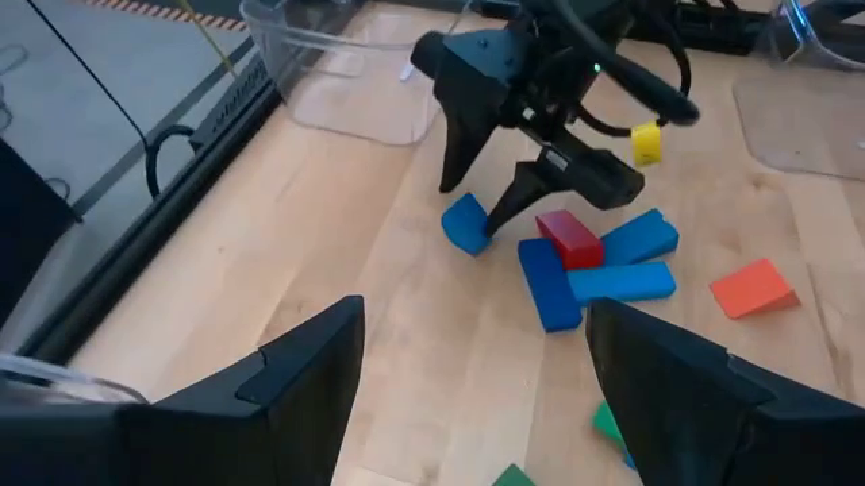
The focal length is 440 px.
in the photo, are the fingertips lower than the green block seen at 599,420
No
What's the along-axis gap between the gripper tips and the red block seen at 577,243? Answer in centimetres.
20.7 cm
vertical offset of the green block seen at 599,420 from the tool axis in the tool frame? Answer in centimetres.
Down by 12.5 cm
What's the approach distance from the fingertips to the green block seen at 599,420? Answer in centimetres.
10.7 cm
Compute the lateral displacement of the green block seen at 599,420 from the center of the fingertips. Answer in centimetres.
Right by 8.4 cm
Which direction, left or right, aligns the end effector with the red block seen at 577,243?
Right
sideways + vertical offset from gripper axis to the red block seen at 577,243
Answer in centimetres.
Right by 9.3 cm, then down by 5.1 cm
